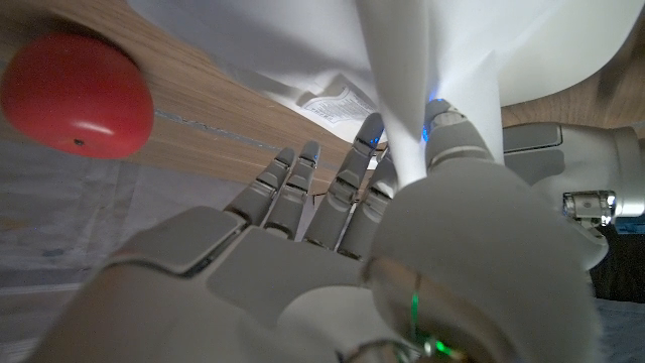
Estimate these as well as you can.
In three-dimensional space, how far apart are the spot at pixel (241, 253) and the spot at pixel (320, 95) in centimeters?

About 15.4 centimetres apart.

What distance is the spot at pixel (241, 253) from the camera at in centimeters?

Around 6.4 centimetres.

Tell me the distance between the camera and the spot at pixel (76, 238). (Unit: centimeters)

Somewhere near 35.9 centimetres.

